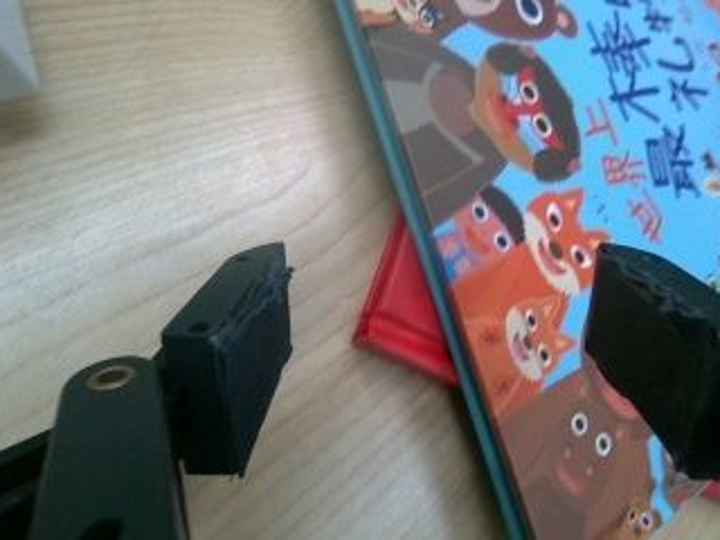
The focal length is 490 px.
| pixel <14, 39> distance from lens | 0.09 meters. |
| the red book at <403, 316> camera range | 0.12 meters. |
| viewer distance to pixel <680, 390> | 0.07 meters. |
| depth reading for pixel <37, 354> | 0.10 meters. |
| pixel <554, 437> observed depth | 0.13 meters. |
